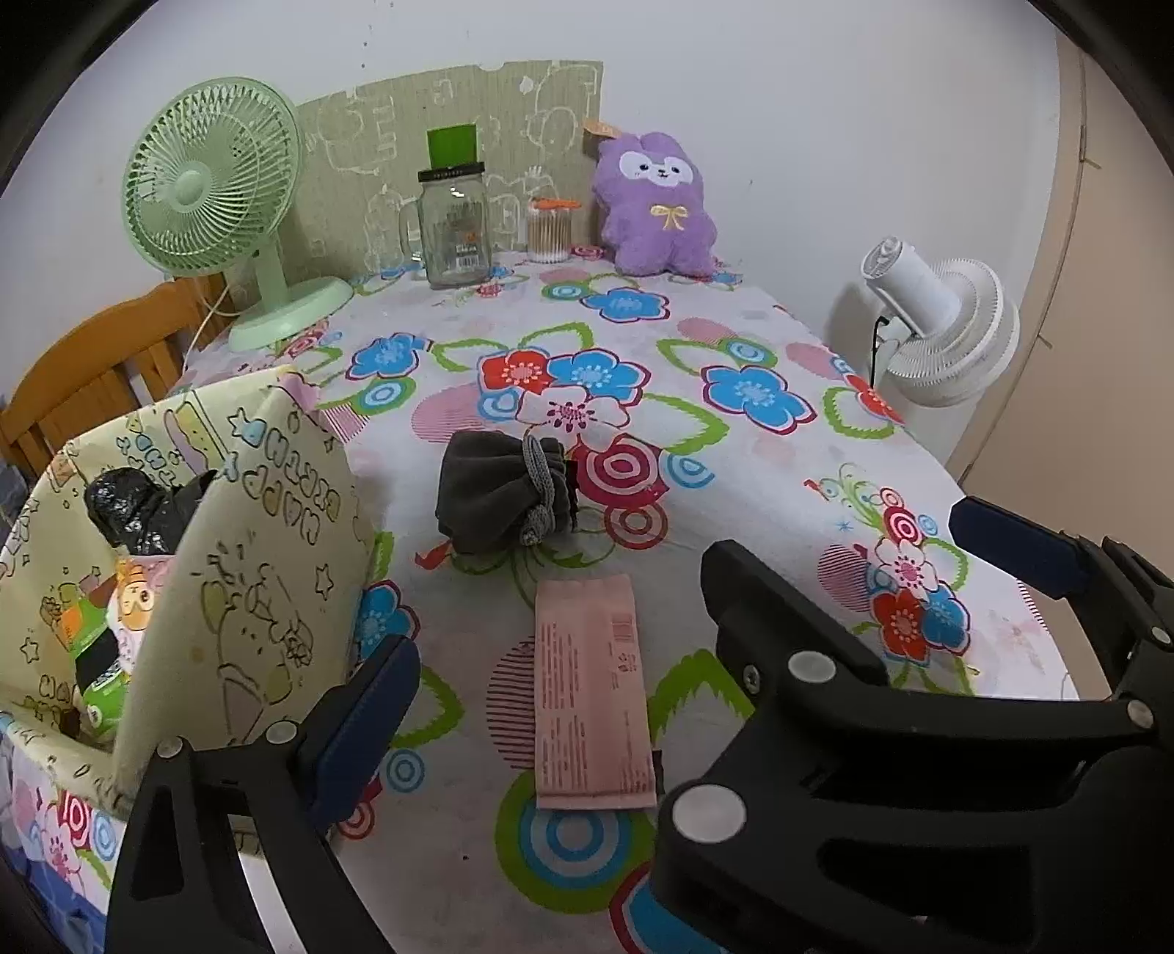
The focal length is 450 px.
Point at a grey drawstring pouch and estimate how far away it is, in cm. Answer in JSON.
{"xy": [503, 500], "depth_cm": 17.5}
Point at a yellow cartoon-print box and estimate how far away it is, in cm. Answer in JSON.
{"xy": [243, 588], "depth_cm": 9.3}
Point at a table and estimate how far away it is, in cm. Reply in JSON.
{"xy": [734, 470], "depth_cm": 23.7}
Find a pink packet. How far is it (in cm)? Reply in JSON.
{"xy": [593, 690], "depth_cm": 14.9}
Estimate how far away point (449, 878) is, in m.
0.11
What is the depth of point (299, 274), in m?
0.48
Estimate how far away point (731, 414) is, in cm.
27.3
